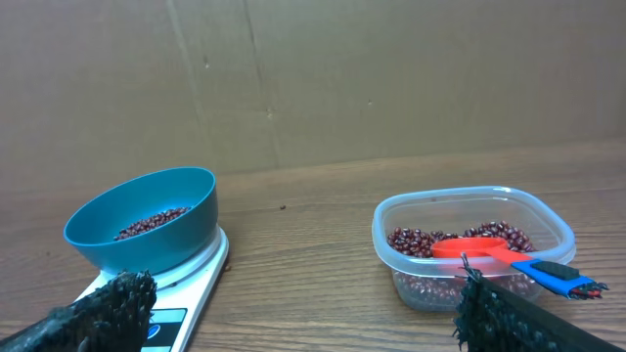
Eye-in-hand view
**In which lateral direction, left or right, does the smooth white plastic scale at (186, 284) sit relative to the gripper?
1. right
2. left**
2

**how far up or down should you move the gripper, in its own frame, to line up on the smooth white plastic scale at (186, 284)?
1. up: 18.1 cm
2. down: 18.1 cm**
2

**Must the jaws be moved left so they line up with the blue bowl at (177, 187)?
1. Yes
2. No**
1

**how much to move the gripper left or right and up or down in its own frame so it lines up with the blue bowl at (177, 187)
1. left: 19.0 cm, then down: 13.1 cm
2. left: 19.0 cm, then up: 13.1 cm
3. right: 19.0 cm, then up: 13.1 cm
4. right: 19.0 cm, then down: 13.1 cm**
1

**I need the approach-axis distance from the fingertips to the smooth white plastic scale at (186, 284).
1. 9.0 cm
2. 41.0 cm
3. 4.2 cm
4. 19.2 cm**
4

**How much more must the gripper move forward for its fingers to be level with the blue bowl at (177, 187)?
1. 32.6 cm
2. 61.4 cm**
1

